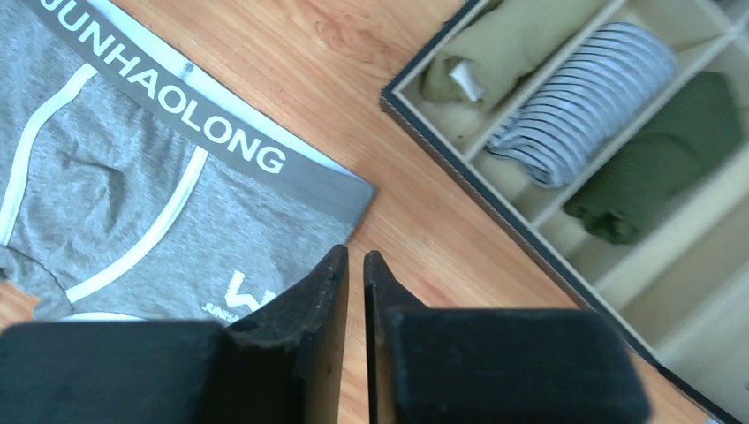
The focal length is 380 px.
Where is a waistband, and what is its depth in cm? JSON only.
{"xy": [279, 161], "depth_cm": 26.9}
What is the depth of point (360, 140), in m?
0.272
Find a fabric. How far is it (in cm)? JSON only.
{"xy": [690, 136], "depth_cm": 21.8}
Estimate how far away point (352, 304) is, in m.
0.285
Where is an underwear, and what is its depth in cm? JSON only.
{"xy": [175, 211], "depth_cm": 26.9}
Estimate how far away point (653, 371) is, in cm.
29.4
